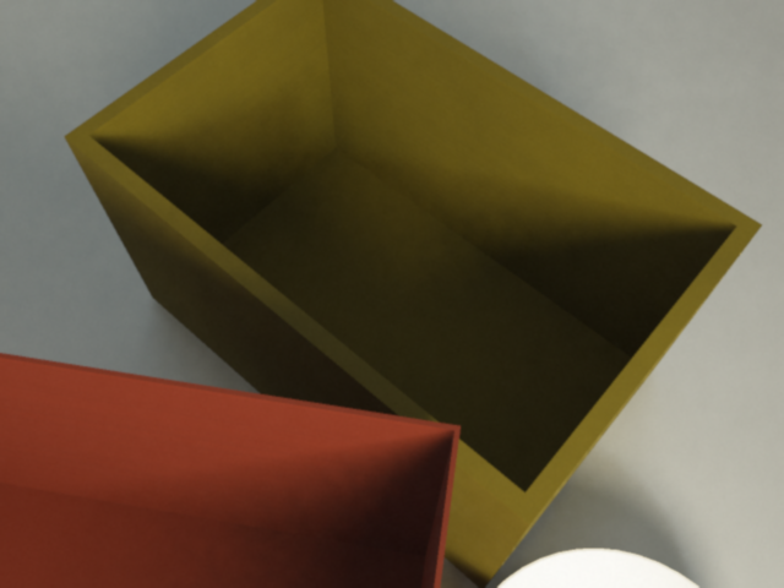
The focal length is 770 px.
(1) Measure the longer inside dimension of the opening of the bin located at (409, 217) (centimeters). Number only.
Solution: 23.7
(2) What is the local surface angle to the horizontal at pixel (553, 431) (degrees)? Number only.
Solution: 0
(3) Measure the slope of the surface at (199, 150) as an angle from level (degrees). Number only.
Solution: 90
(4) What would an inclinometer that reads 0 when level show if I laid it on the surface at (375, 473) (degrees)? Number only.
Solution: 90
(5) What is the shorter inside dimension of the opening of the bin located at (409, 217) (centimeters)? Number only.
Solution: 14.6
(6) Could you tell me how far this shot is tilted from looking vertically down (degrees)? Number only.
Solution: 29
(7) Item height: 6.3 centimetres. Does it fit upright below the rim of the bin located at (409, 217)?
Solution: Yes.
